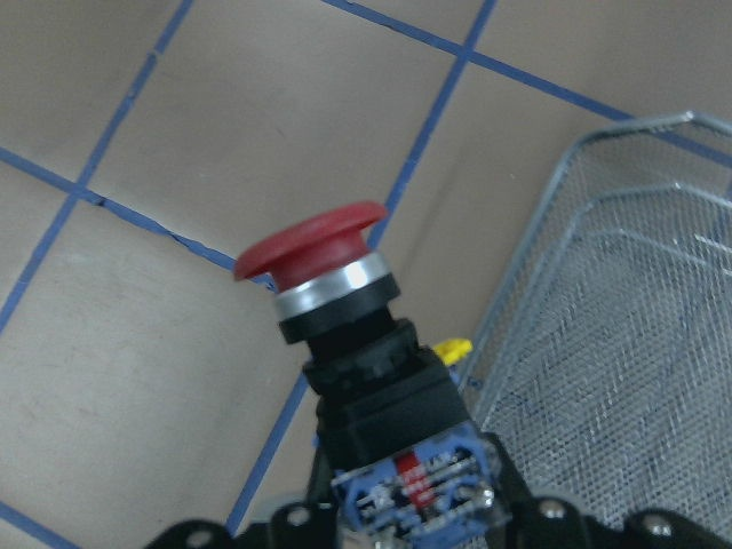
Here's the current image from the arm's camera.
Checking: how far is the spot at pixel <180, 525> from my camera right now? Measure in metres. Answer in JSON. Answer: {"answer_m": 0.106}
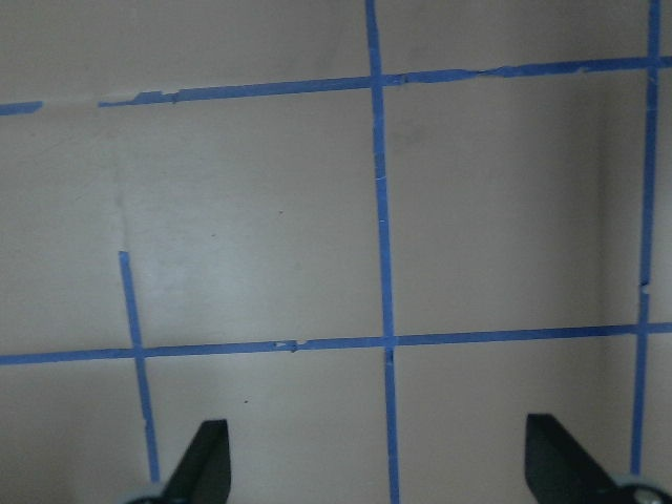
Checking: how far is the spot at pixel <403, 248> from my camera right now? Measure in metres. Answer in JSON. Answer: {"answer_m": 0.453}
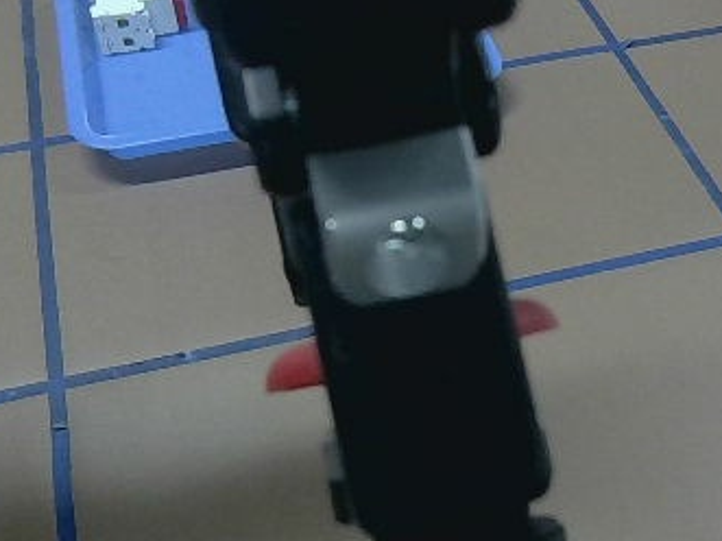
Checking: how far is the spot at pixel <273, 16> from my camera right now? Measure in metres. Answer in JSON. Answer: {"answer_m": 0.191}
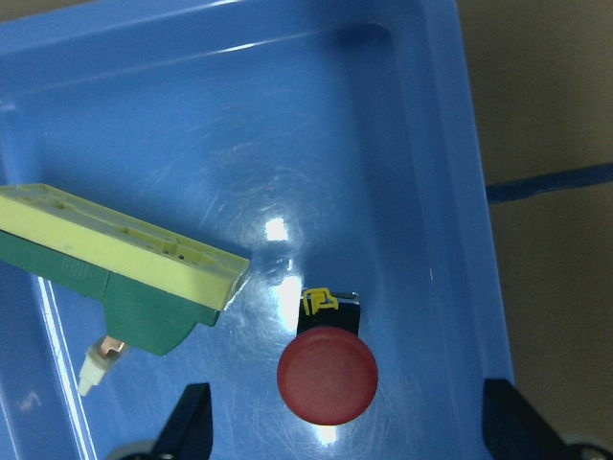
Checking: how far is the spot at pixel <427, 346> from my camera right now? Measure in metres. Answer in JSON. Answer: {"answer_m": 0.241}
